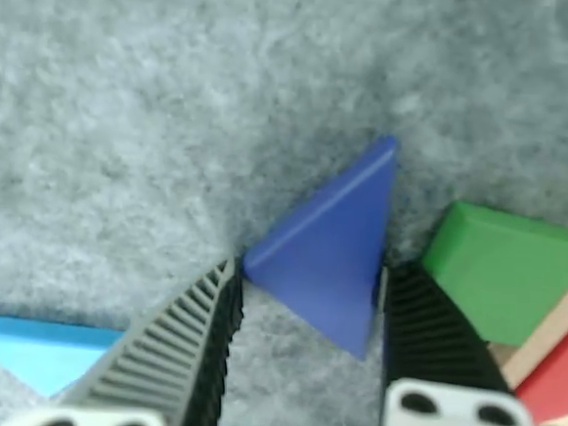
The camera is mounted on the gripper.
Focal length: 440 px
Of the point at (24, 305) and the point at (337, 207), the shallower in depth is the point at (337, 207).
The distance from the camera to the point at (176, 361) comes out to 8.7 cm.
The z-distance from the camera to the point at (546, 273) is 10.7 cm.
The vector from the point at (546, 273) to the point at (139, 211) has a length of 10.1 cm.
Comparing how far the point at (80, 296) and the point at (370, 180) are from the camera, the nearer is the point at (370, 180).
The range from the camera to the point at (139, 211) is 11.0 cm.
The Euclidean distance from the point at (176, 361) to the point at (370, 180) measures 5.4 cm.
